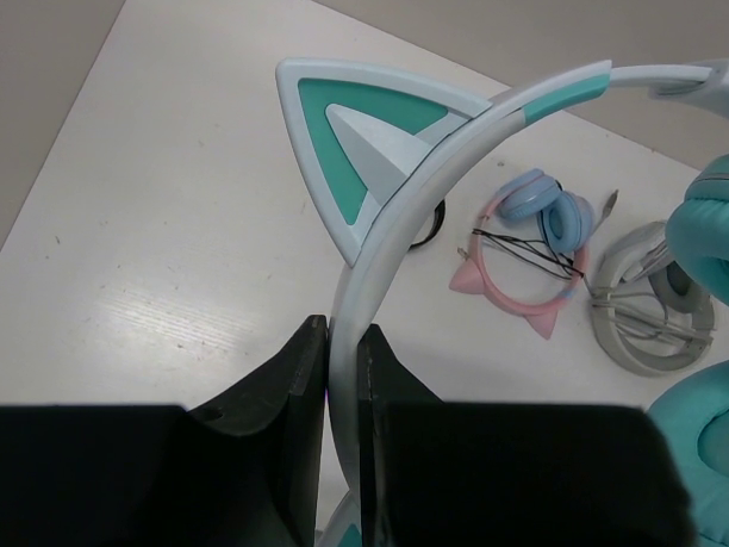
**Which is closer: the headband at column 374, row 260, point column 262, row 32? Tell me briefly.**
the headband at column 374, row 260

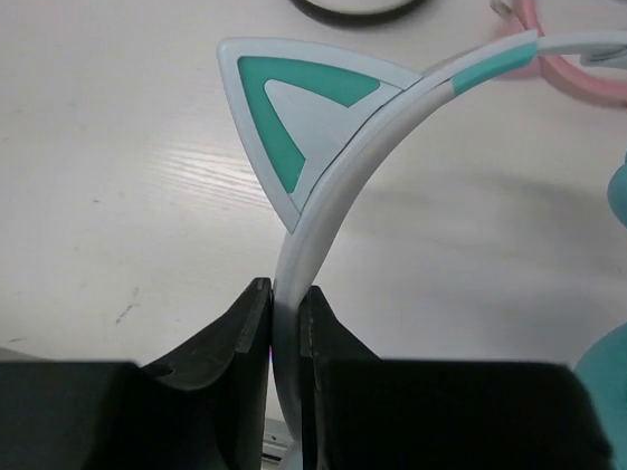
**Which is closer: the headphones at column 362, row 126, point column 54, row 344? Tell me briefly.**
the headphones at column 362, row 126

